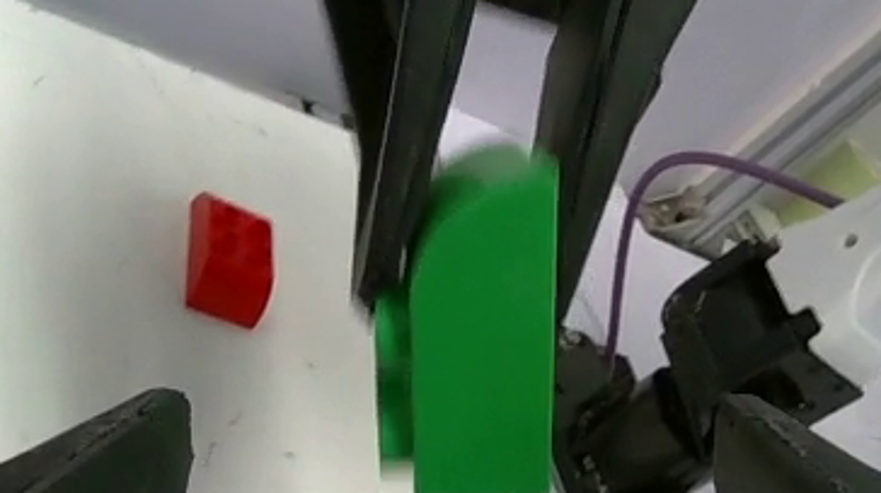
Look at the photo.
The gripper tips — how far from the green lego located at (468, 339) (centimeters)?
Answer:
roughly 2.3 cm
